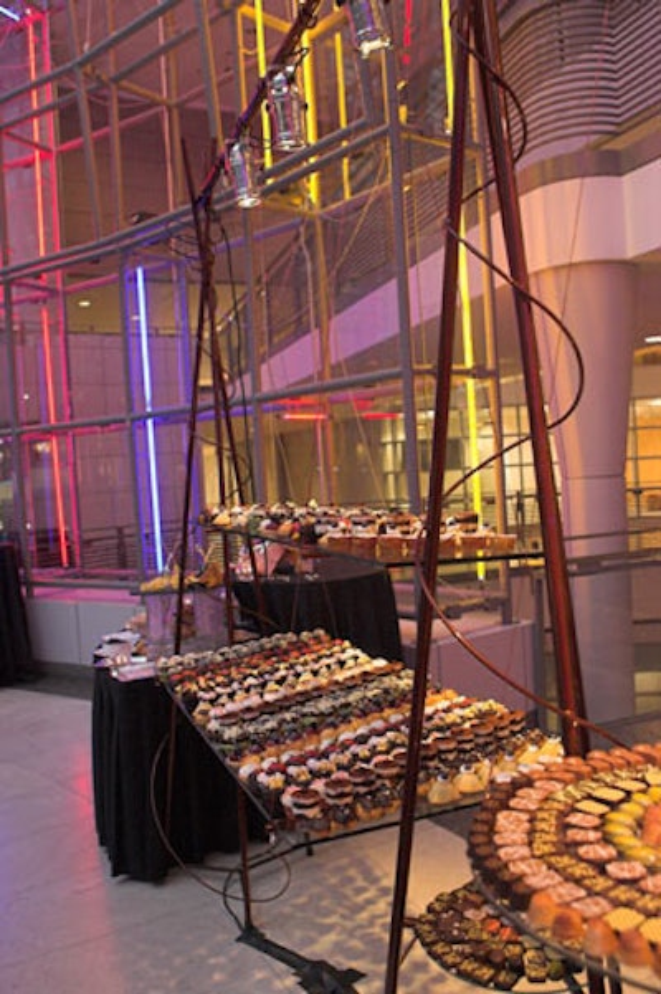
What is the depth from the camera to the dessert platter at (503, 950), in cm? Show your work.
Edge pixels: (450, 890), (580, 993)
Physical size parallel to the image plane: about 36.9 cm
Size in the image = sqrt((580 - 450)^2 + (993 - 890)^2) = 166 px
Focal length: about 940 px
Distance from the camera = focal length * physical size / size in the image = 940 * 36.9 / 166 = 209.0 cm
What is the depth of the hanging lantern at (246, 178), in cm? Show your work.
Edge pixels: (238, 140), (250, 209)
Physical size parallel to the image plane: about 20.7 cm
Size in the image = sqrt((250 - 238)^2 + (209 - 140)^2) = 70 px
Distance from the camera = focal length * physical size / size in the image = 940 * 20.7 / 70 = 278.0 cm
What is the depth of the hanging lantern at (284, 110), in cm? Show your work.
Edge pixels: (280, 70), (292, 153)
Physical size parallel to the image plane: about 21.3 cm
Size in the image = sqrt((292 - 280)^2 + (153 - 70)^2) = 84 px
Distance from the camera = focal length * physical size / size in the image = 940 * 21.3 / 84 = 238.4 cm
